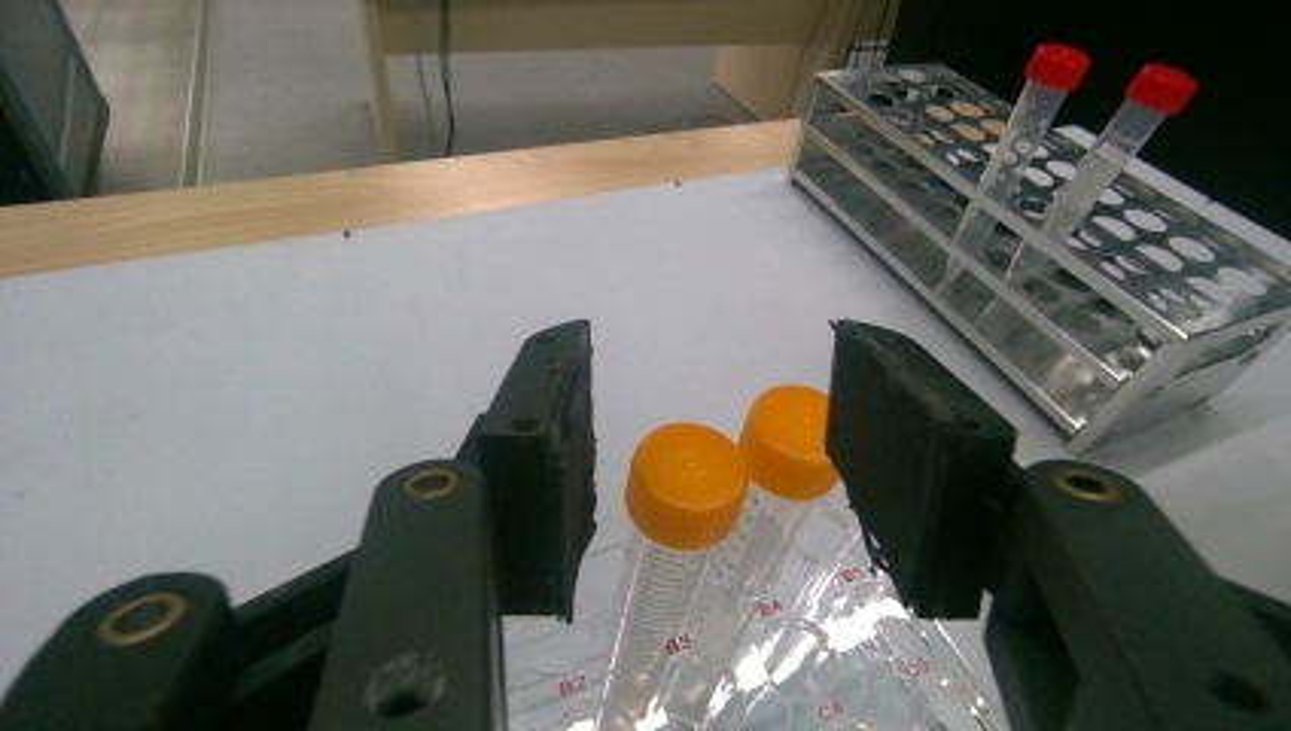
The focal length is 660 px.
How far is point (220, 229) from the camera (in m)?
0.364
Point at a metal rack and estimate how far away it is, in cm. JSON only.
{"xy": [1128, 327], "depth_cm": 26.1}
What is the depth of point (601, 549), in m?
0.231
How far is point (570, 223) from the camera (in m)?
0.375
